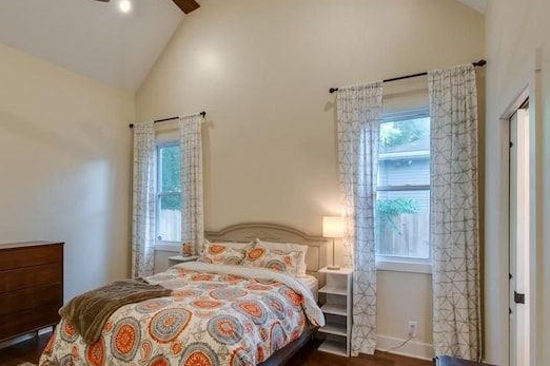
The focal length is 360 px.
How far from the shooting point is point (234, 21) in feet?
14.7

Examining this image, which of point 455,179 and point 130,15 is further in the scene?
point 130,15

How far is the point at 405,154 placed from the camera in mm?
3596

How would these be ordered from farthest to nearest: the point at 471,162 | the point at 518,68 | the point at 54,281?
the point at 54,281, the point at 471,162, the point at 518,68

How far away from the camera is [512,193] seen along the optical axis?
94.7 inches

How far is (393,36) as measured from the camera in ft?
11.8

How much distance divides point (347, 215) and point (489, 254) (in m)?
1.23

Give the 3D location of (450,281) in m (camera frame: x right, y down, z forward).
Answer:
(1.51, 0.84, 3.17)

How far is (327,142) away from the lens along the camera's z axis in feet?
12.7

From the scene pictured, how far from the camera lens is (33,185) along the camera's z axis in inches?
155

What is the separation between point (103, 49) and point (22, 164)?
1719 mm

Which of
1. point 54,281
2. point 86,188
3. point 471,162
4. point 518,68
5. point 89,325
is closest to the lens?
point 518,68

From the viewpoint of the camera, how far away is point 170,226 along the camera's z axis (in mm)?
5078

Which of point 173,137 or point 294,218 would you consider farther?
point 173,137

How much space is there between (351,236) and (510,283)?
1439mm

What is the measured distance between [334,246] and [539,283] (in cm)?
234

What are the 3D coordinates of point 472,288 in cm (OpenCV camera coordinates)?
(167, 89, 312)

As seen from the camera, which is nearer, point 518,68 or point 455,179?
point 518,68

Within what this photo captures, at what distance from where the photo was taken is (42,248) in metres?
3.61

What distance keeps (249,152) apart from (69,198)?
230cm

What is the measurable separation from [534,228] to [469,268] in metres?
1.75

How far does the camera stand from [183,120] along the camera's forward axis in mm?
4728

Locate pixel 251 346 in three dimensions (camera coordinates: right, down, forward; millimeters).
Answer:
(-150, 1015, 2245)
